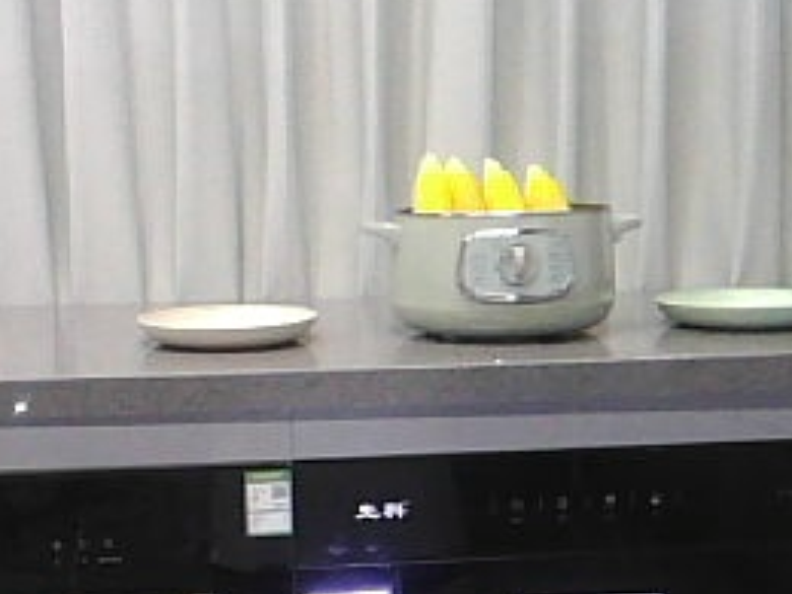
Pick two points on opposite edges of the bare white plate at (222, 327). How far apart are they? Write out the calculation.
Physical size ≈ 17.0 cm
Endpoints: (144, 327), (309, 327)
Apparent size = 309 − 144 = 165 px
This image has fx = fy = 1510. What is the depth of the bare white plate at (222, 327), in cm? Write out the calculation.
Distance = focal length × physical size ÷ apparent size = 1510 × 17.0 ÷ 165 = 155.6 cm
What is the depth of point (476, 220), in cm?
152.3
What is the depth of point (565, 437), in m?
1.47
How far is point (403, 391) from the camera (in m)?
1.44
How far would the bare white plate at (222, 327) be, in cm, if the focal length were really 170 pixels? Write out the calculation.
Distance = focal length × physical size ÷ apparent size = 170 × 17.0 ÷ 165 = 17.5 cm
